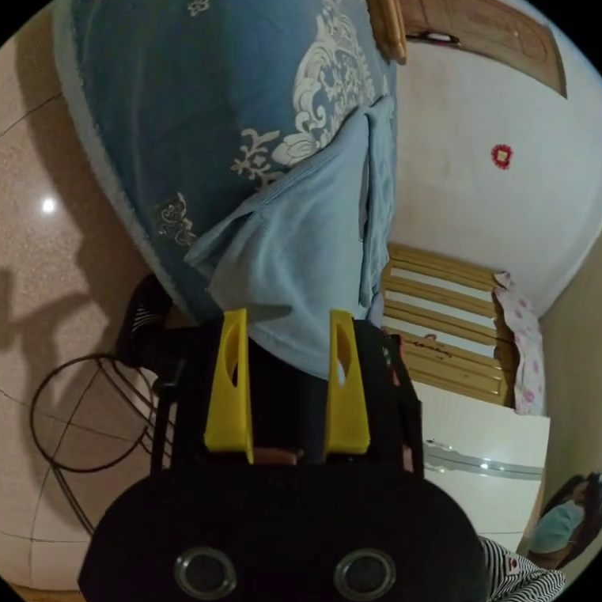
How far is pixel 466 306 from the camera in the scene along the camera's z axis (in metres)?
2.220

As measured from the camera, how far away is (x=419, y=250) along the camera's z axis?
9.380 feet

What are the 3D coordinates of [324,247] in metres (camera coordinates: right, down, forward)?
(0.026, -0.058, 0.239)

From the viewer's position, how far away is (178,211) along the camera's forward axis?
239 millimetres

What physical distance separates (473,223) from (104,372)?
3.418 metres

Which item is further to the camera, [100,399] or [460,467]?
[460,467]

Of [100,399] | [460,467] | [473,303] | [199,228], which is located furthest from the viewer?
[473,303]

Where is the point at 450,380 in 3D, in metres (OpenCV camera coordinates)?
(1.415, 0.709, 1.733)

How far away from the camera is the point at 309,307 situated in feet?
0.862

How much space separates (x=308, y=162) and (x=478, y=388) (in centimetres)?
241.1

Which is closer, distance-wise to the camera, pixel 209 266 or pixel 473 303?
pixel 209 266

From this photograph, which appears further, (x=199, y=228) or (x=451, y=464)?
(x=451, y=464)

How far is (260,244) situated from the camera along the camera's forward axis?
0.631 feet

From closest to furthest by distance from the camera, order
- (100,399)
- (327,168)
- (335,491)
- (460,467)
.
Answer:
1. (335,491)
2. (327,168)
3. (100,399)
4. (460,467)

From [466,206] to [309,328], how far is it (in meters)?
2.928

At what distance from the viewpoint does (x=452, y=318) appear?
7.108ft

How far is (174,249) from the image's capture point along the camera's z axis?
0.307m

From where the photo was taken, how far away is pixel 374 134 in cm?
37.8

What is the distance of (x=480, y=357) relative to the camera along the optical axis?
1822 mm

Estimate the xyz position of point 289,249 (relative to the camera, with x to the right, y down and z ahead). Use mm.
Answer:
(-11, -52, 220)

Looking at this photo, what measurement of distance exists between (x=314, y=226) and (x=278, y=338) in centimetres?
12.9

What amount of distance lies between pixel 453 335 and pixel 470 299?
24.82 inches

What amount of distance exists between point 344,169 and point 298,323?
0.179 m
